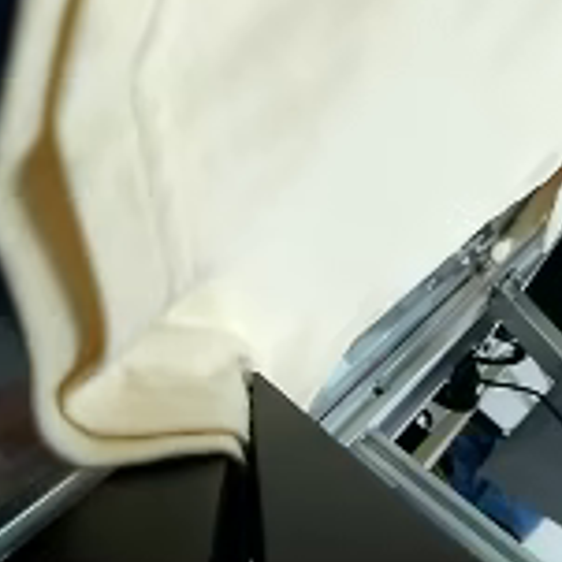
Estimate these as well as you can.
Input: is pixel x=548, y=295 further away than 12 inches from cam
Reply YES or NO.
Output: YES.
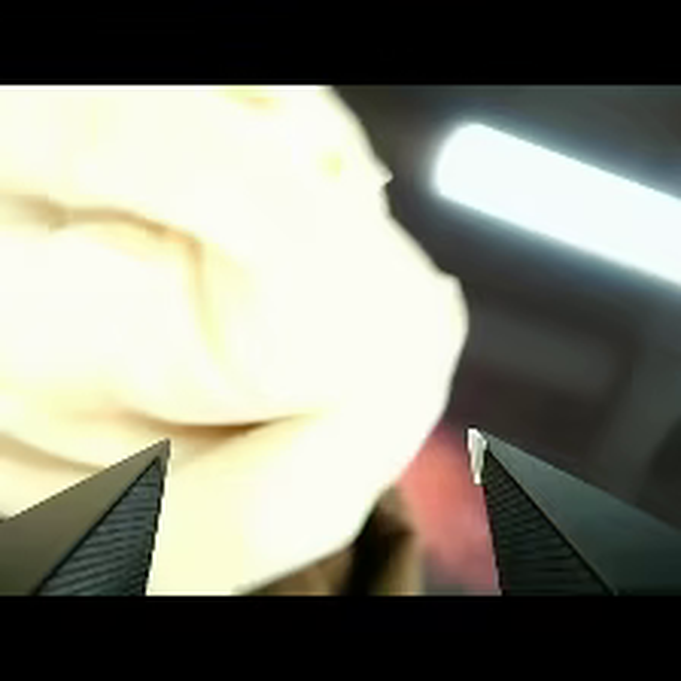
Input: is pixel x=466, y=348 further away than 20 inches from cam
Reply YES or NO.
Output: NO.
